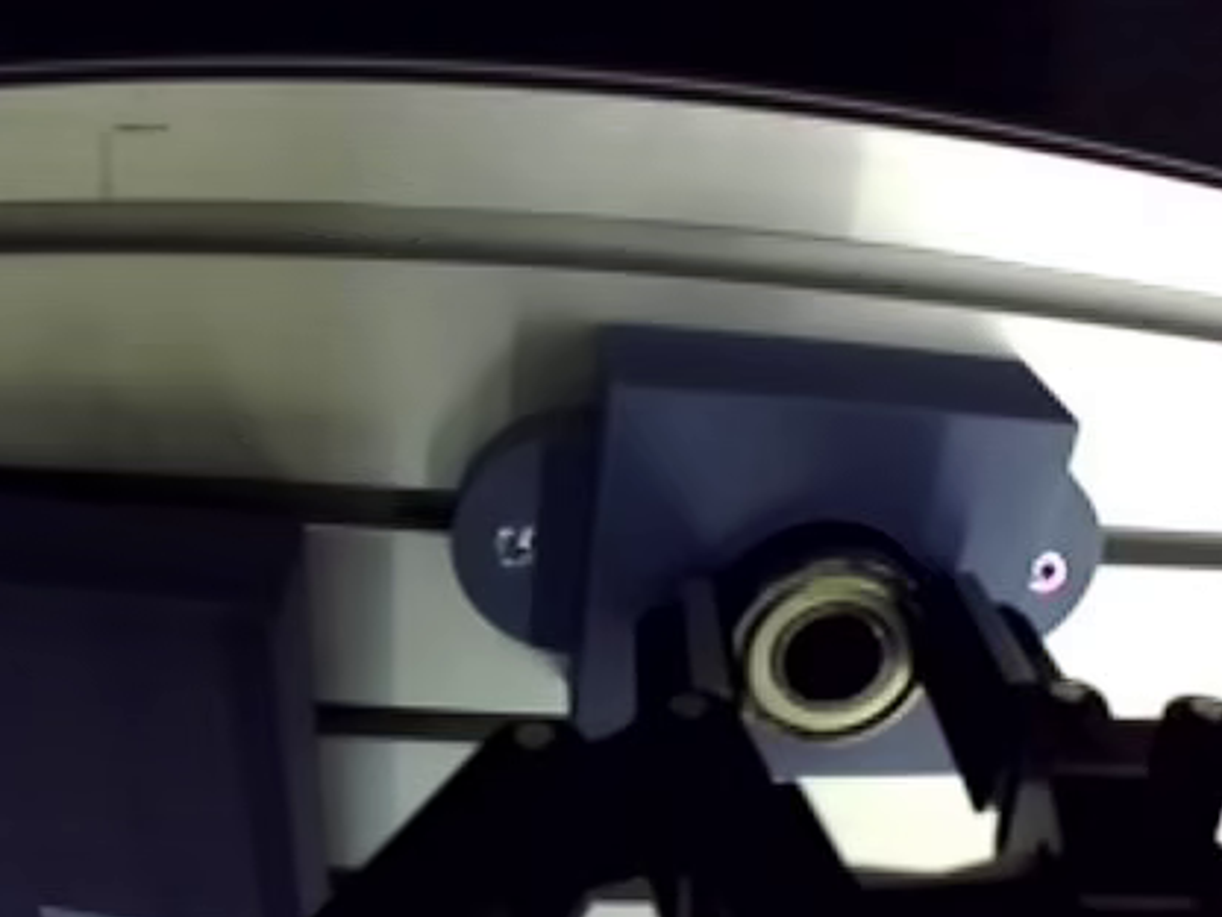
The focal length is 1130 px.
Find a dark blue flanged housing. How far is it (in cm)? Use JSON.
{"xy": [818, 445], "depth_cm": 16.6}
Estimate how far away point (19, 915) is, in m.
0.238
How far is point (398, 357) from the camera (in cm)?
18.0
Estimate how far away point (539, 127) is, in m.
0.163
